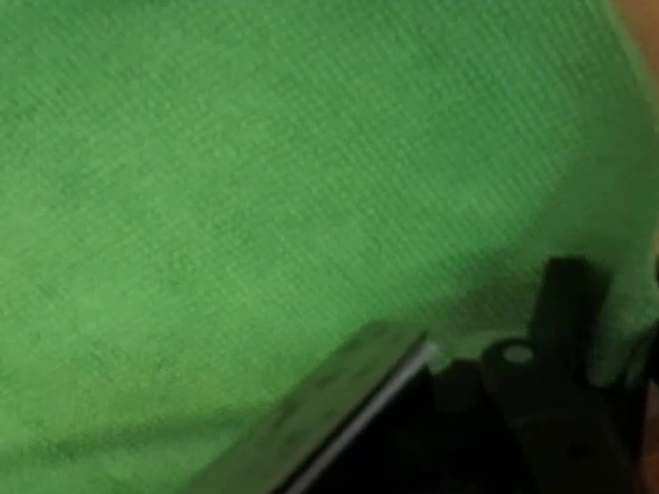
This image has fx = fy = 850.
* **camera-to-point at 490,39 distance:** 0.143m.
* **estimated 3D distance, the point at 70,432 to the point at 490,39:** 0.124m.
* **camera depth of the point at 299,483:** 0.101m.
